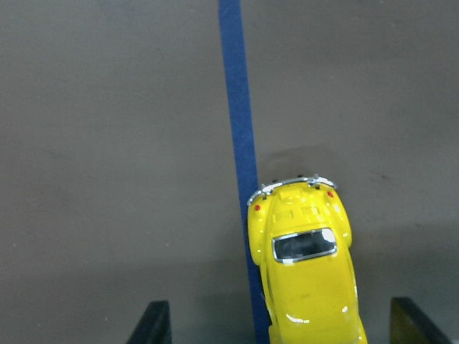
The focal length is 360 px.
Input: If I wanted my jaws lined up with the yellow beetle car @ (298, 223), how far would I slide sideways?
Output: 0.8 centimeters right, roughly.
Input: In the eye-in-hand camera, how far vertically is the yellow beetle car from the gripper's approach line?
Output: 4.0 centimeters up in the wrist view.
